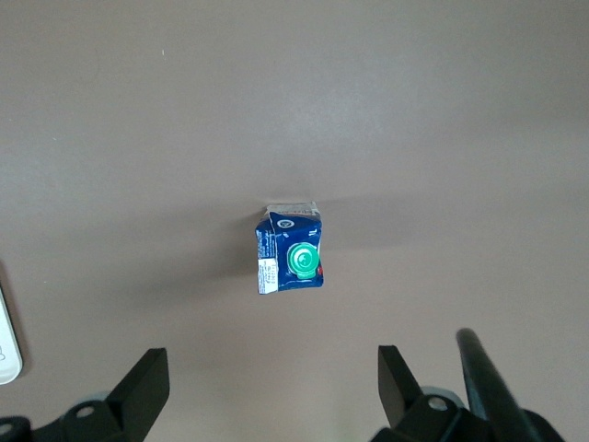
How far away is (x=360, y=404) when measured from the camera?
0.623 metres

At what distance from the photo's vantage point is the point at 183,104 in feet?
1.686

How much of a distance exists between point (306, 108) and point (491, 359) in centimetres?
53.0

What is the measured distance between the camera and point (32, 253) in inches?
21.57

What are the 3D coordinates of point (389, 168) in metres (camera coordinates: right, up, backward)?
(0.142, 0.083, -0.543)

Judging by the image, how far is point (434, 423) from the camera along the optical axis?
96 millimetres

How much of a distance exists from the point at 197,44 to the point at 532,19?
48.1cm

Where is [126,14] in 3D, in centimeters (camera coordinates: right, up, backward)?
(-23.6, 28.8, -48.8)

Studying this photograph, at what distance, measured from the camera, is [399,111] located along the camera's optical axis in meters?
0.527

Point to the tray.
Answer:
(5, 345)

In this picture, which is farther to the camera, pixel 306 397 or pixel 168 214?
pixel 306 397

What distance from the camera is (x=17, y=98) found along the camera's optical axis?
1.651ft

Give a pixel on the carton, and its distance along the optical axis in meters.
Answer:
[289, 250], 0.363 meters

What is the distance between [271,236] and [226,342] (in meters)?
0.307

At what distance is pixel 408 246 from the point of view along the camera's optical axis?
1.867ft

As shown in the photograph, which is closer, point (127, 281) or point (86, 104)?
point (86, 104)

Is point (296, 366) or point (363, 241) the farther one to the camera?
point (296, 366)

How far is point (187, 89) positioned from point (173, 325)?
36.9 cm

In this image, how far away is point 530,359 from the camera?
619 millimetres
